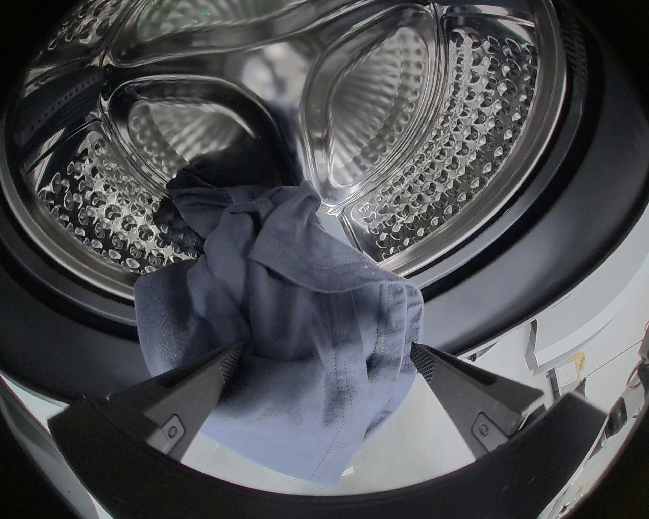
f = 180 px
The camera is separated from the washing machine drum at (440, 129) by 20.7 cm.
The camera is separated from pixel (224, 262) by 11.8 cm.
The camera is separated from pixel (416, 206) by 24.9 cm.
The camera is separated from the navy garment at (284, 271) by 11.6 cm.
